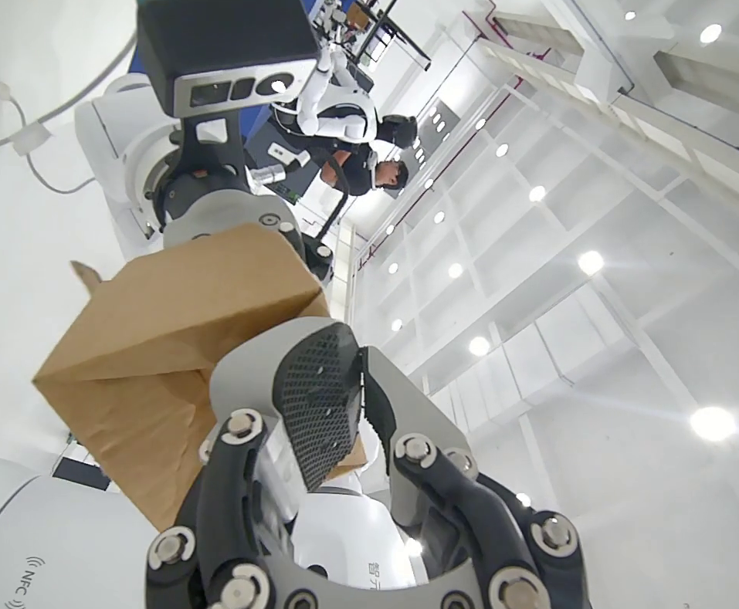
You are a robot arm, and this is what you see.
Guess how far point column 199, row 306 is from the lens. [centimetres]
That's 11.7 centimetres.
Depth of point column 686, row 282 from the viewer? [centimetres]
About 393.5 centimetres from the camera.
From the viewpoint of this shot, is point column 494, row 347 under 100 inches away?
no
